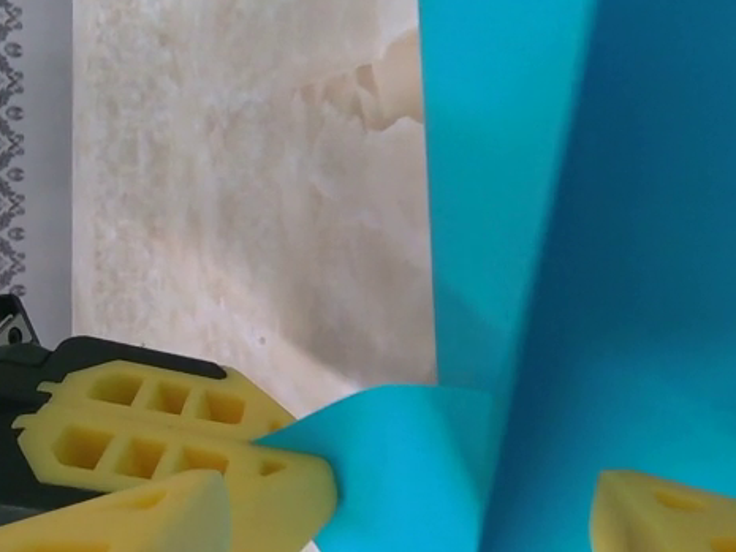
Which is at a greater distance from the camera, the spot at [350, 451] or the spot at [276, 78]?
The spot at [276, 78]
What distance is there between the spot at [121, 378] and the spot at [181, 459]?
2.8 cm
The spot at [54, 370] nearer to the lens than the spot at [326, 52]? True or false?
True
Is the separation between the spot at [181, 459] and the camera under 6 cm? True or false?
False
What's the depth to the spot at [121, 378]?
14.6 cm
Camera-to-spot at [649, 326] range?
11.5 cm
